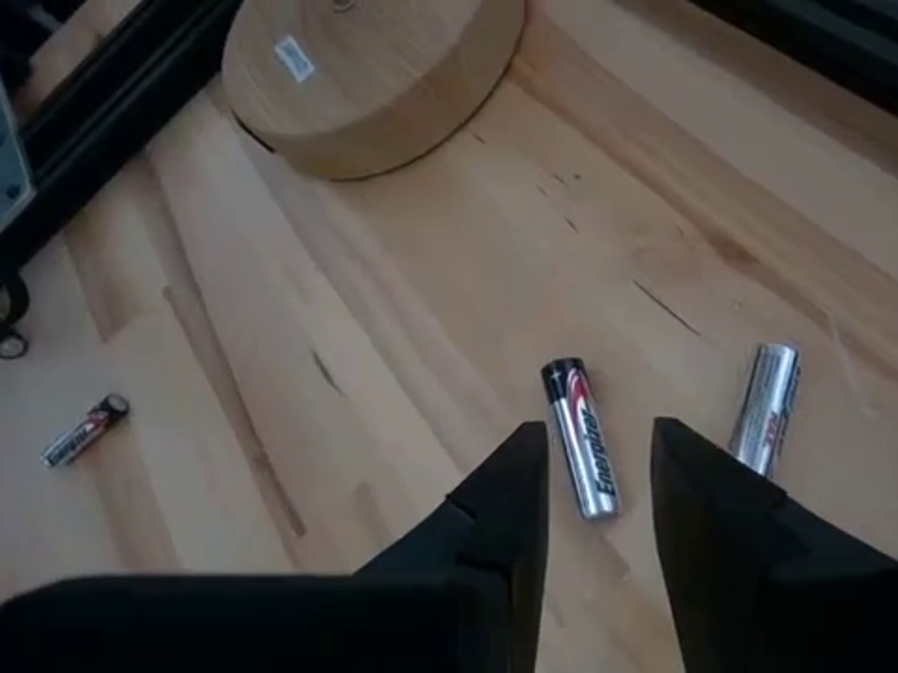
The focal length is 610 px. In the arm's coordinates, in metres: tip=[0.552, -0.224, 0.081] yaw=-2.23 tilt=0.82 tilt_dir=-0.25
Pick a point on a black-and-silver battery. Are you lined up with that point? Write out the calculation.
Black-and-silver battery: at (580, 440)
Going straight down, the gripper lands at: (671, 494)
Gap right in the picture ≈ -0.023 m
Gap up in the picture ≈ 0.015 m
Picture right, in the arm's axes = (cos(yaw), sin(yaw)) = (cos(-2.23), sin(-2.23)) = (-0.612, -0.790)
Picture up, in the arm's axes = (-sin(yaw), cos(yaw)) = (0.790, -0.612)
Move = gap right × picture right + gap up × picture up = -0.023 × (-0.612, -0.790) + 0.015 × (0.790, -0.612) = (0.026, 0.009) m
Goal = tip + move = (0.552, -0.224) + (0.026, 0.009) = (0.578, -0.215) m
Length of the move = √(0.026² + 0.009²) = 0.028 m
Lined up (within 0.02 m)? 0.028 ≥ 0.02, so no
